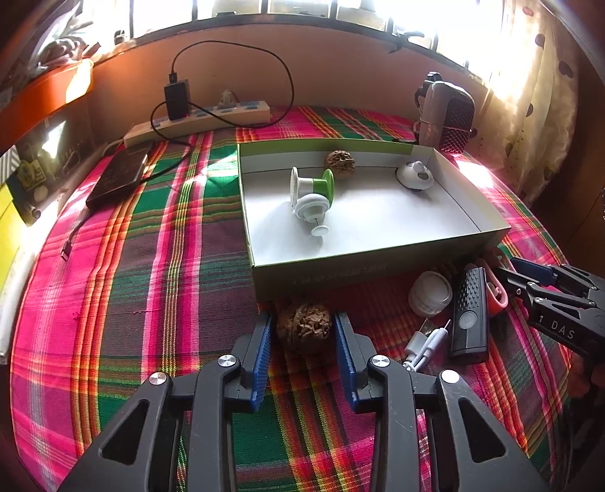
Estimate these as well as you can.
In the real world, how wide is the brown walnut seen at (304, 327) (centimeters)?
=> About 2.7 centimeters across.
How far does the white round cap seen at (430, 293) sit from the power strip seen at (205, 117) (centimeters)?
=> I get 37.2 centimeters.
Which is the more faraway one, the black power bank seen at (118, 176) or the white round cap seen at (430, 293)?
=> The farther one is the black power bank.
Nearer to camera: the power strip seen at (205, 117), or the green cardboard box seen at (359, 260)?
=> The green cardboard box, by the look of it.
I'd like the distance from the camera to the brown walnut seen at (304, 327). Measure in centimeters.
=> I'd estimate 10.3 centimeters.
